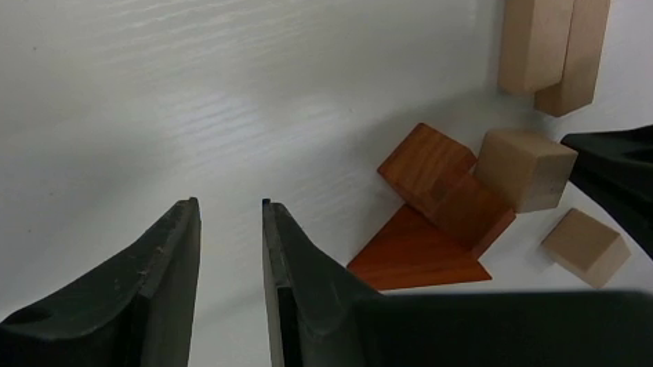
the reddish-brown block @ (430, 164) aperture needed (cm) = 3.0
the pale tan cube @ (525, 166) measured width (cm) = 4.1
measured distance the pale tan cube @ (525, 166) to the reddish-brown block @ (430, 164) (cm) = 5.4
